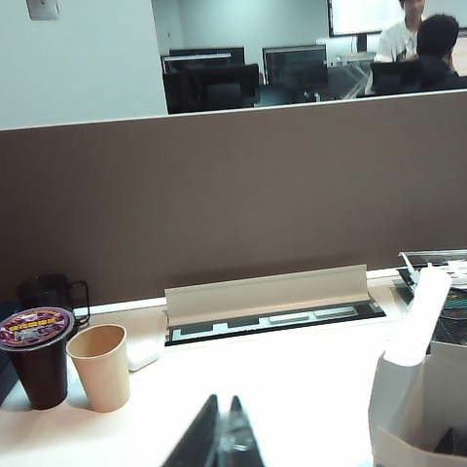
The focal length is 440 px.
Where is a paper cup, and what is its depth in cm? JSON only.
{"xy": [96, 349], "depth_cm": 59.8}
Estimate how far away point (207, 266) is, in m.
0.814
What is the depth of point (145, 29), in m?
2.099
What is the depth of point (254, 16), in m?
4.201
